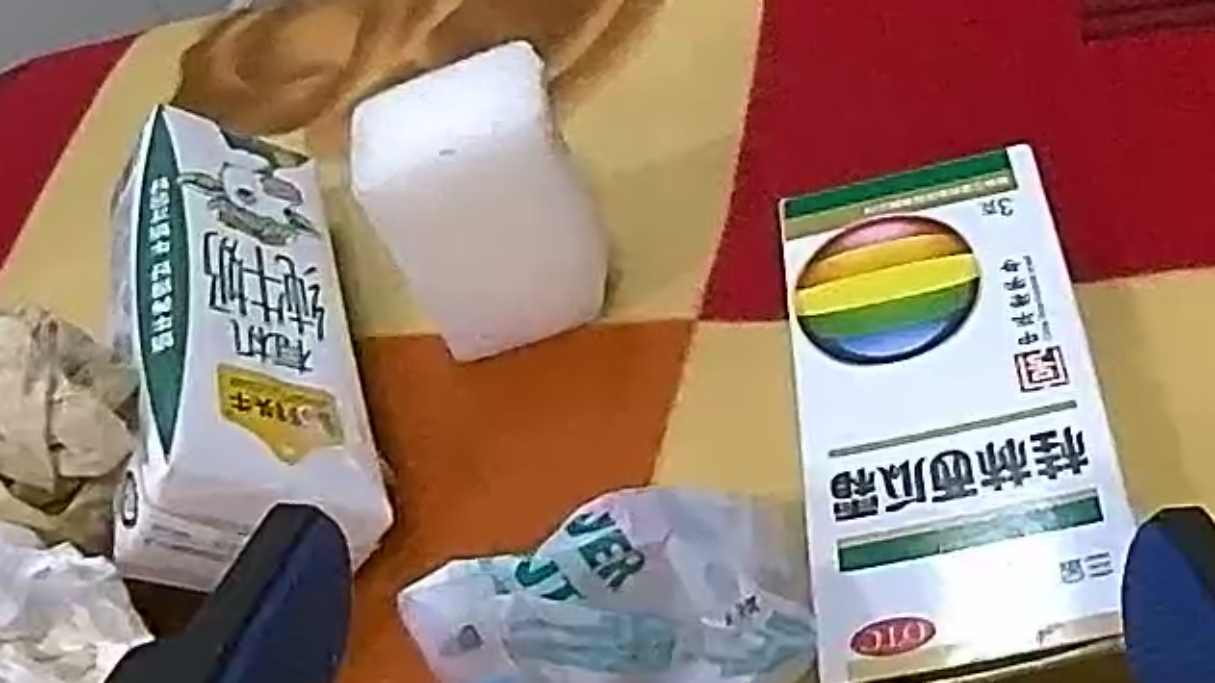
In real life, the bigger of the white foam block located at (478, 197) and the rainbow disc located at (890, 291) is the white foam block.
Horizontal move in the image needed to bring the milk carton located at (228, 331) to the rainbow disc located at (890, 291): right.
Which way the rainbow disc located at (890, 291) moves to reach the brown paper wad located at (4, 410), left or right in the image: left.
